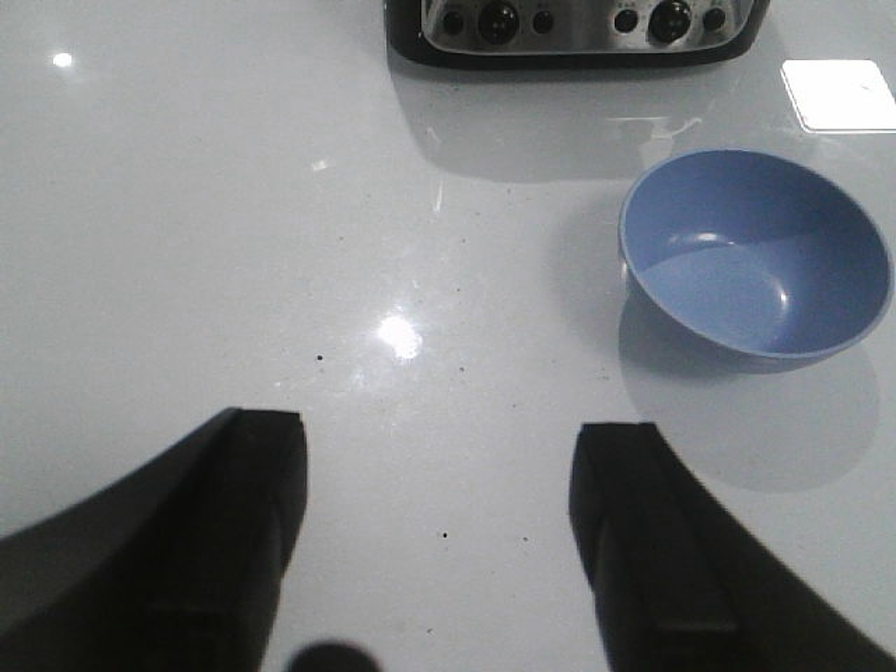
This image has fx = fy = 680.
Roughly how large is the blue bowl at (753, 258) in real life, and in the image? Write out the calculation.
Physical span ≈ 13.4 cm
Edges: (645, 174), (858, 339)
Span in pixels = sqrt((858 - 645)^2 + (339 - 174)^2) = 269 px
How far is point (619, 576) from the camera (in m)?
0.084
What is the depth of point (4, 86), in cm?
49.5
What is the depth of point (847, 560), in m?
0.323
